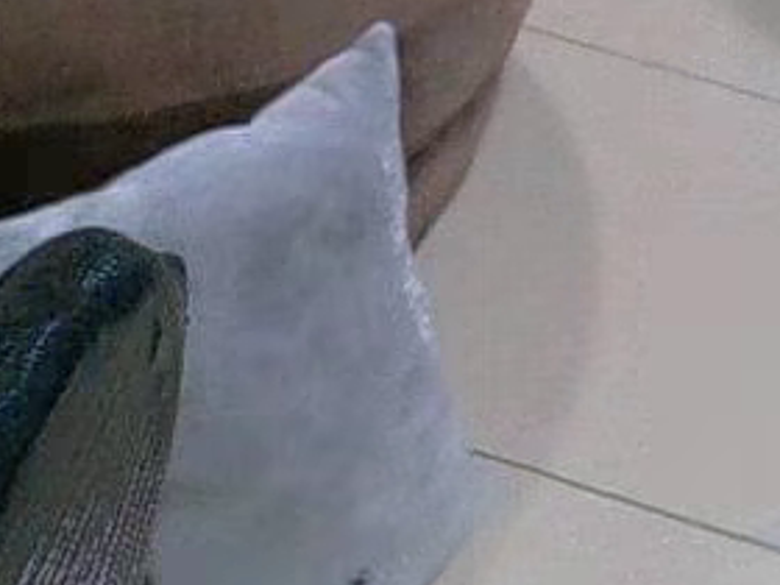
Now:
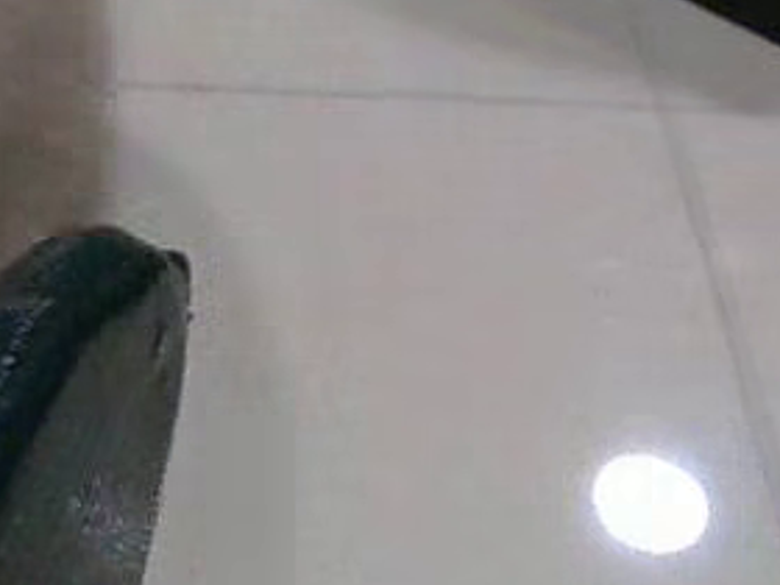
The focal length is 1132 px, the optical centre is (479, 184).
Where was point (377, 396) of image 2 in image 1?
[686, 313]
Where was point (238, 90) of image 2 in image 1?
[619, 53]
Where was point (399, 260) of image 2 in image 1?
[727, 217]
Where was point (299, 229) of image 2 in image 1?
[649, 170]
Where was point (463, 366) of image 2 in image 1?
[764, 312]
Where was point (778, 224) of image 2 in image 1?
out of view
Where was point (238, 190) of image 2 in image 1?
[605, 128]
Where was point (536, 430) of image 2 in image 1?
out of view
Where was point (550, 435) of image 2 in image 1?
out of view
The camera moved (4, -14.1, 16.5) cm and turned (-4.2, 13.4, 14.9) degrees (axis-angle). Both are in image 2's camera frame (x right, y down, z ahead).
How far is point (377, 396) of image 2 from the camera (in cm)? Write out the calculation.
In image 1: (686, 313)
Lens distortion: small
Corrected for the turn = (686, 313) rotated by (4.2, -13.4, -14.9) degrees = (436, 206)
Shift in y = 206 - 396 = -190 px
Pixels from centre = 206 - 184 = 22 px
Depth = (focal length * move down - pixels from centre * move ahead) / shift = (1132 * (-14.1) - 22 * 16.5) / (-190) = (-15961.2 - 363) / (-190) = -16324.2 / (-190) = 85.9 cm
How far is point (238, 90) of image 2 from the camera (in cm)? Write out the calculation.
In image 1: (619, 53)
Lens distortion: small
Corrected for the turn = (619, 53) rotated by (4.2, -13.4, -14.9) degrees = (306, -29)
Shift in y = -29 - 90 = -119 px
Pixels from centre = -29 - 184 = -213 px
Depth = (focal length * move down - pixels from centre * move ahead) / shift = (1132 * (-14.1) - (-213) * 16.5) / (-119) = (-15961.2 - (-3514.5)) / (-119) = -12446.7 / (-119) = 104.6 cm
